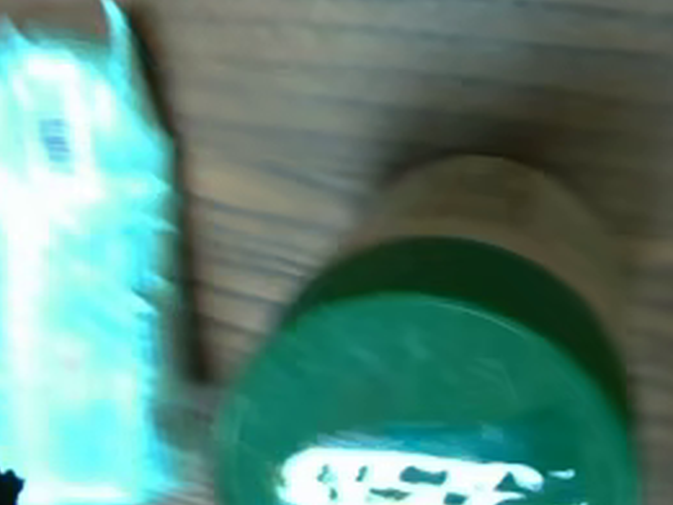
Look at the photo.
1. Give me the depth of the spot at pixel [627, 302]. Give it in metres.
About 0.195m from the camera.
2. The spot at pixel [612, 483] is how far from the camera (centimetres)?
Looks like 10.2cm.
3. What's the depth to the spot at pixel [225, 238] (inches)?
The spot at pixel [225, 238] sits about 8.6in away.
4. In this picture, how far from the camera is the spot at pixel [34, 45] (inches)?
The camera is 7.8in from the spot at pixel [34, 45].
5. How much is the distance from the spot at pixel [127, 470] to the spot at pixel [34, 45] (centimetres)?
Roughly 10.1cm.
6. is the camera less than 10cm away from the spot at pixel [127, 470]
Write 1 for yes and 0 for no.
0
